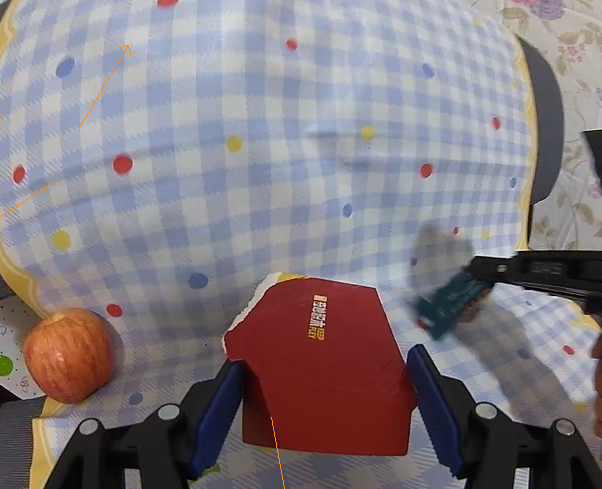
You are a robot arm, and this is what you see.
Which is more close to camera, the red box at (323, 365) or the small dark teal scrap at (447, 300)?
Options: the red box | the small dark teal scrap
the red box
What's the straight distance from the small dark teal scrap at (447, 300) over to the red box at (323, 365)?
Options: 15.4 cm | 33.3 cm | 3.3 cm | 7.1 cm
15.4 cm
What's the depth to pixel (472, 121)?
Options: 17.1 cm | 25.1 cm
25.1 cm
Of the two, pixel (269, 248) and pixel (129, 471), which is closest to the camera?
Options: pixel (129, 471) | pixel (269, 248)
pixel (129, 471)
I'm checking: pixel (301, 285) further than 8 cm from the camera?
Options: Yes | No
Yes
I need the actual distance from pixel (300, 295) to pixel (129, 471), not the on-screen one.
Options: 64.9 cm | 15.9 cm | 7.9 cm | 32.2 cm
15.9 cm
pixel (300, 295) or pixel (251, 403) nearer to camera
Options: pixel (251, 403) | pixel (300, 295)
pixel (251, 403)
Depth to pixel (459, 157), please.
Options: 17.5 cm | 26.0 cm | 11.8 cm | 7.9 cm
26.0 cm
